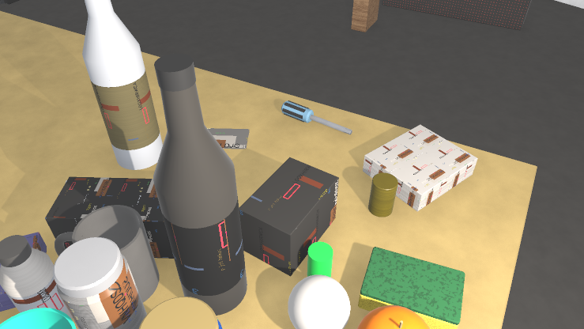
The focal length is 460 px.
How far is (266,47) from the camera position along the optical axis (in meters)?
2.420

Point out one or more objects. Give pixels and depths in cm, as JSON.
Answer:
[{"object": "bottle", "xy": [197, 194], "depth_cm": 39.9}, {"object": "card", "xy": [231, 138], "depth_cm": 76.9}, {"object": "box", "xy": [288, 214], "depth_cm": 53.4}]

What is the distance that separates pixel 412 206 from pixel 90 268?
1.409 ft

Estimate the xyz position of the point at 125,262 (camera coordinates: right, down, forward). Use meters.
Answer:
(-0.152, 0.090, 0.414)

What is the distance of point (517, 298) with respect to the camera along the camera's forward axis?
128.6 cm

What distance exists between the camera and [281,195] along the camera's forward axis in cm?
55.7

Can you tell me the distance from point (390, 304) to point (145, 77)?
44.2 centimetres

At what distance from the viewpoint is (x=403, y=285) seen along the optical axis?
0.515 metres

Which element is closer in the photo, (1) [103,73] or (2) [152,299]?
(2) [152,299]

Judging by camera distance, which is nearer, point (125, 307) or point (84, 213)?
point (125, 307)

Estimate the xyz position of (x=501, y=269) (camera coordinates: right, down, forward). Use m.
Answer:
(0.256, 0.128, 0.573)

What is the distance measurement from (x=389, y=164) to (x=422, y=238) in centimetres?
11.7

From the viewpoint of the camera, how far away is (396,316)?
44.5 centimetres

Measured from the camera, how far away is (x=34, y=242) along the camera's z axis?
562mm

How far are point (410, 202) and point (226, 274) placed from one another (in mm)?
294

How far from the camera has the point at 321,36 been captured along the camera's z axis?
8.228ft

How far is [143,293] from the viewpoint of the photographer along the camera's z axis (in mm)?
527

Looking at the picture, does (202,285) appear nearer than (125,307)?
No
